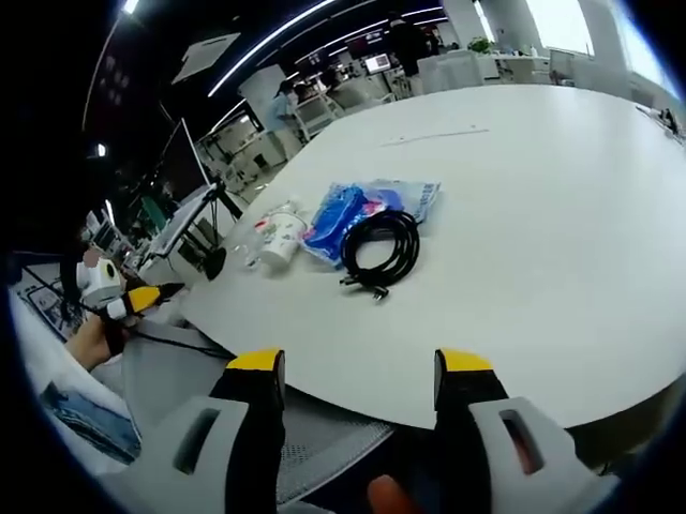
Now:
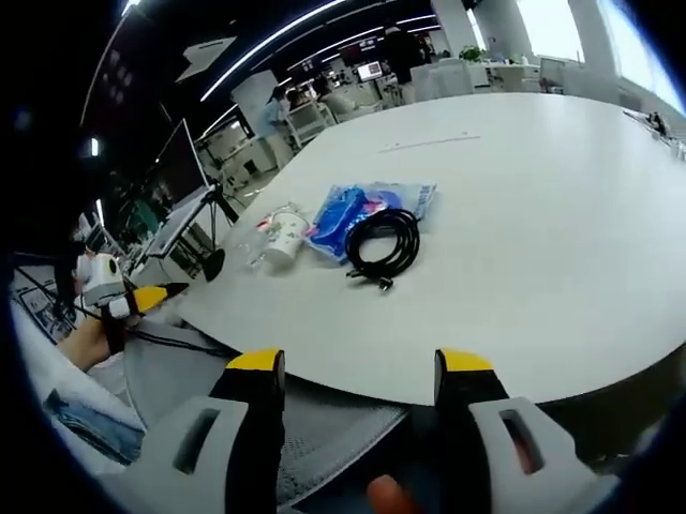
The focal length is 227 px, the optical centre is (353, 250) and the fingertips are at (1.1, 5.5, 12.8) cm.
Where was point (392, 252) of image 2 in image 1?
[390, 258]
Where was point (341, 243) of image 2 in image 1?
[337, 246]
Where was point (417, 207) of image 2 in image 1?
[419, 208]
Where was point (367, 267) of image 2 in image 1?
[362, 274]
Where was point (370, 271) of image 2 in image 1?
[365, 278]
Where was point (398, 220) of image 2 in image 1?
[397, 222]
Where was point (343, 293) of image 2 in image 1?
[338, 300]
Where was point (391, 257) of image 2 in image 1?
[388, 264]
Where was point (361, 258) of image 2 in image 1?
[357, 264]
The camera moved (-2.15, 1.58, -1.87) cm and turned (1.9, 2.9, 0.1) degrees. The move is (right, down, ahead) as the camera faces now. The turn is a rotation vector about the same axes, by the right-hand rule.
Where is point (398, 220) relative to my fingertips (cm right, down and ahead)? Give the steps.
Match in image 1: (397, 222)
Lens distortion: small
With the camera's turn undone = (397, 222) rotated by (-1.9, -2.9, -0.1) degrees = (385, 230)
Parallax in x = 385 - 398 = -13 px
Pixels from centre = 385 - 353 = 32 px
Depth = (focal length · move right - pixels from centre · move ahead) / parallax = (227 · (-2.15) - 32 · (-1.87)) / (-13) = (-488.05 - (-59.84)) / (-13) = -428.21 / (-13) = 32.9 cm
Right of the camera ≈ 6.6 cm
Down from the camera ≈ -4.6 cm
Offset = (right, down, depth) - fingertips = (6.6, -4.6, 32.9) - (1.1, 5.5, 12.8) = (5.5, -10.1, 20.1) cm
Would the fingertips close on that exact spot? no
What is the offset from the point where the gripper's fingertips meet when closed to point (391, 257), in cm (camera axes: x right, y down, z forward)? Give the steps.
Match in image 1: (388, 264)
Lens distortion: small
With the camera's turn undone = (388, 264) rotated by (-1.9, -2.9, -0.1) degrees = (376, 271)
Parallax in x = 376 - 391 = -15 px
Pixels from centre = 376 - 353 = 23 px
Depth = (focal length · move right - pixels from centre · move ahead) / parallax = (227 · (-2.15) - 23 · (-1.87)) / (-15) = (-488.05 - (-43.01)) / (-15) = -445.04 / (-15) = 29.7 cm
Right of the camera = (x - centre x) · depth / focal length = (391 - 353) · 29.7 / 227 = 5.0 cm
Down from the camera = (y - centre y) · depth / focal length = (257 - 250) · 29.7 / 227 = 0.9 cm
Offset = (right, down, depth) - fingertips = (5.0, 0.9, 29.7) - (1.1, 5.5, 12.8) = (3.9, -4.6, 16.9) cm
Would the fingertips close on that exact spot? no
